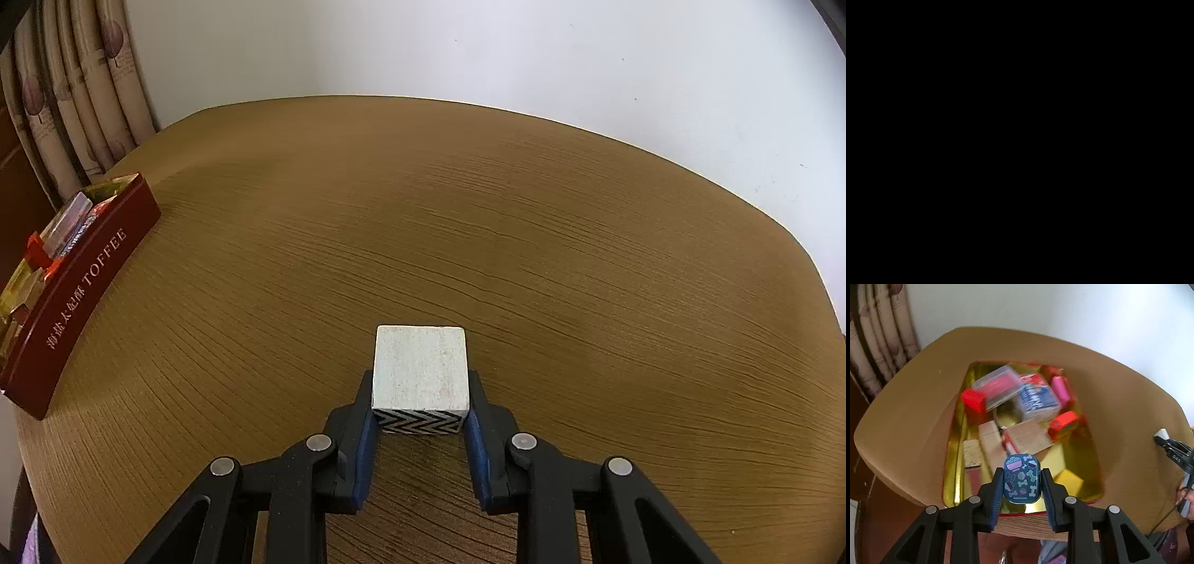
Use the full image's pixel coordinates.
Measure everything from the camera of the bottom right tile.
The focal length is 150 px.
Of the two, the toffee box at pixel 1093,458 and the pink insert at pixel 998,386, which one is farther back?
The pink insert.
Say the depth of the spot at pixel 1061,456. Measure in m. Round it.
About 0.22 m.
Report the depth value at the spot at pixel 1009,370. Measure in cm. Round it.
About 24 cm.
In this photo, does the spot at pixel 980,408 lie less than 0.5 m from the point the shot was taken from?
Yes.
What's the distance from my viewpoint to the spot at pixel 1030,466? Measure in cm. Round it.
About 11 cm.
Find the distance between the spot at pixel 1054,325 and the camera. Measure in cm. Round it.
About 47 cm.
